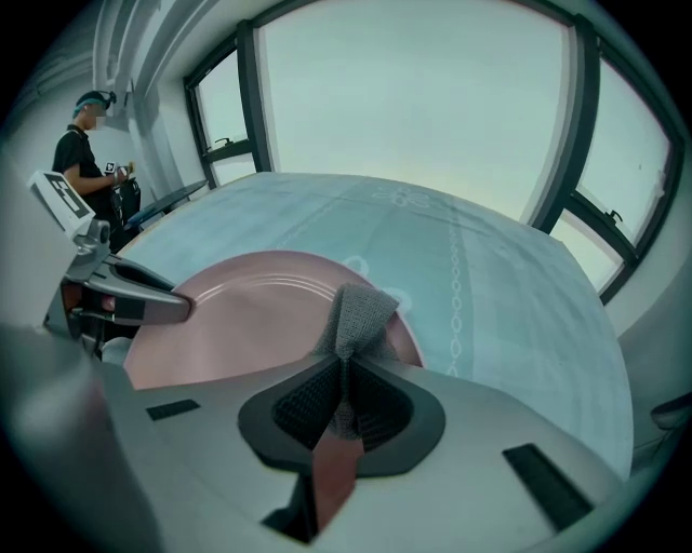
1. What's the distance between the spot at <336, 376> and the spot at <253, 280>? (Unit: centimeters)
13.4 cm
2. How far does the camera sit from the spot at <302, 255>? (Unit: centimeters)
16.5 cm
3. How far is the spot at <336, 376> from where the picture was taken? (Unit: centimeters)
9.6 cm
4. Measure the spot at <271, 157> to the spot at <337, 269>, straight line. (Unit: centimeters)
123.9 cm
